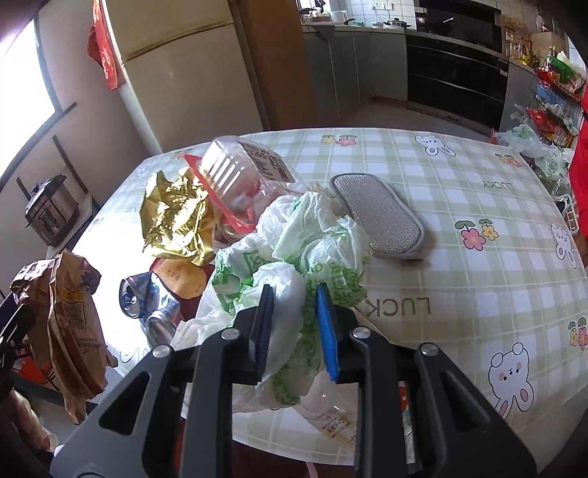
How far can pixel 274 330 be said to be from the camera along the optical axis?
0.10 metres

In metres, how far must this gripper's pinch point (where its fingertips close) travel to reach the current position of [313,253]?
0.03

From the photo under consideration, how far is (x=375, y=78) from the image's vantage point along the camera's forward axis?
164.2 cm

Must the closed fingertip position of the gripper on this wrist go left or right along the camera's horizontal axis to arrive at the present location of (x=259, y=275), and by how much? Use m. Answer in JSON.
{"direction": "left", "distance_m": 0.021}

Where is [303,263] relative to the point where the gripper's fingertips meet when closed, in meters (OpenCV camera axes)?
(0.005, -0.020, 0.007)

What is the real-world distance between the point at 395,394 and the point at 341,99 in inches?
69.44

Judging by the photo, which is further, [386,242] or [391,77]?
[391,77]

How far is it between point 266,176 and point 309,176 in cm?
17.6

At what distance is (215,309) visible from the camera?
146 millimetres

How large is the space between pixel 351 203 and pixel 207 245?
18.1cm

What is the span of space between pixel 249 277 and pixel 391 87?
7.337 feet

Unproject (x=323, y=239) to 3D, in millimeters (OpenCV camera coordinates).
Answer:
(18, 2, 138)

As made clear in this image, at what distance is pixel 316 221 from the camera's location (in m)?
0.14

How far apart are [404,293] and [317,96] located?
54.46 inches

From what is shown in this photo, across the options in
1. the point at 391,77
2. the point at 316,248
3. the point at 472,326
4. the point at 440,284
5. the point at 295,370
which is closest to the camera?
the point at 295,370

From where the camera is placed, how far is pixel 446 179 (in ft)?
1.06

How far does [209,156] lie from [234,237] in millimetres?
92

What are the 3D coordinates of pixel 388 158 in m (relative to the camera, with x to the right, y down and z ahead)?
(0.178, -0.145, 0.381)

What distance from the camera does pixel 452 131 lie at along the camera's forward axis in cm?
135.5

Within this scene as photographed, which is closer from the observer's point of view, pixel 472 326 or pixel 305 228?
pixel 305 228

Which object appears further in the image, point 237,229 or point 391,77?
point 391,77

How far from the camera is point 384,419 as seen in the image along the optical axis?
0.129ft

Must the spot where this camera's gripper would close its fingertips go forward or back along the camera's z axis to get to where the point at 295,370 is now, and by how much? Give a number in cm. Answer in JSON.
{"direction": "back", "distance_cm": 2.0}

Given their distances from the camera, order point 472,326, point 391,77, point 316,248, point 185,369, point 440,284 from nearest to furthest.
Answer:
1. point 185,369
2. point 316,248
3. point 472,326
4. point 440,284
5. point 391,77

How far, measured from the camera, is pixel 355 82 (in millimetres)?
1457

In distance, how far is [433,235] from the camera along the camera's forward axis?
25.7 cm

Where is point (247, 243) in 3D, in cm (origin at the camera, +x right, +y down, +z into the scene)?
(-3.3, 0.5, 15.6)
